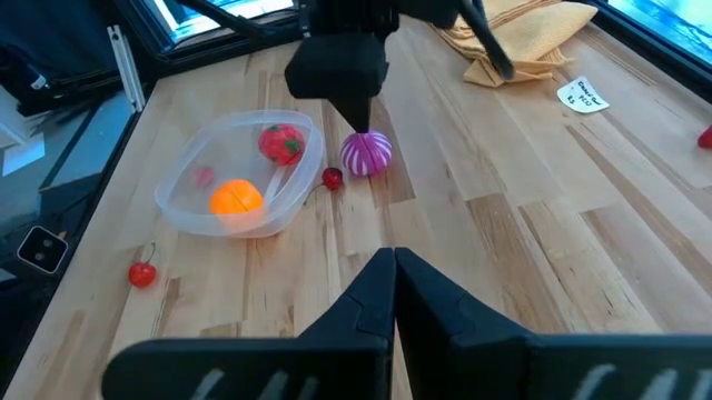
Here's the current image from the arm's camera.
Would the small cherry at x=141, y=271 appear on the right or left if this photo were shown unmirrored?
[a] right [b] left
[b]

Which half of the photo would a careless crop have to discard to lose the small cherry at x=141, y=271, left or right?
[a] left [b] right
[a]

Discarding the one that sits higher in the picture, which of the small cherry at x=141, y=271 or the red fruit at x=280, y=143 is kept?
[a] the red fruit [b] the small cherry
[b]

